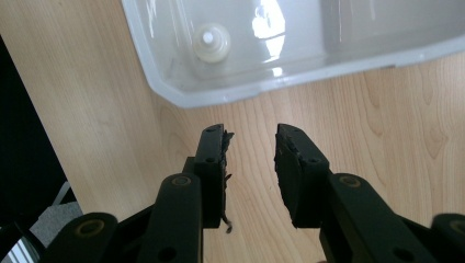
From the lens, the small round whitish knob near (212, 45) is about 9 in away.
